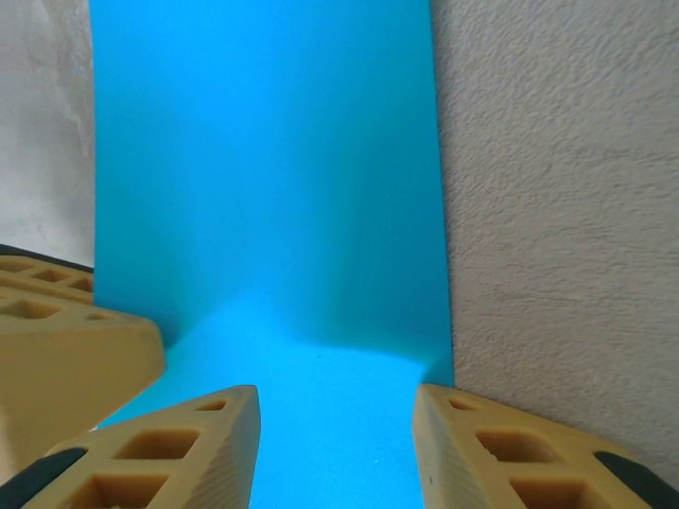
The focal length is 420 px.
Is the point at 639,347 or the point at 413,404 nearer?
the point at 639,347

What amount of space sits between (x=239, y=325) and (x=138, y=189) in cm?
4.8

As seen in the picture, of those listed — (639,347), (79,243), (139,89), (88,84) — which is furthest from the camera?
(79,243)

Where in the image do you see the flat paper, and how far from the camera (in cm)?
(266, 159), 9.3 cm

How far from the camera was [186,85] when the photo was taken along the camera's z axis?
0.324 ft

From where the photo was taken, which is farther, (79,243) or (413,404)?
(79,243)

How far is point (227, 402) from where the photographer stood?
81 millimetres

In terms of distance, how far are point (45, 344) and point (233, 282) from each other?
4.3cm

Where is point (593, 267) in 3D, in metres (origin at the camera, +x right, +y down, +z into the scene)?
(0.039, 0.002, 0.062)

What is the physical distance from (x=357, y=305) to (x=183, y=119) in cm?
6.2

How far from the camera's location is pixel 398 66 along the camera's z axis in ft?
0.23

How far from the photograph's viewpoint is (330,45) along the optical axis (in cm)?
7.5

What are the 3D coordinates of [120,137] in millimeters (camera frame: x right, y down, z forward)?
(-60, -32, 116)

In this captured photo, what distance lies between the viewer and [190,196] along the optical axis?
109mm

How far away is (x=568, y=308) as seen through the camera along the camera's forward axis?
0.07 m

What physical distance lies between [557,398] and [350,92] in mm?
66

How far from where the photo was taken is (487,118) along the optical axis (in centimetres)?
6.4

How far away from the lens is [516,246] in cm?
6.8
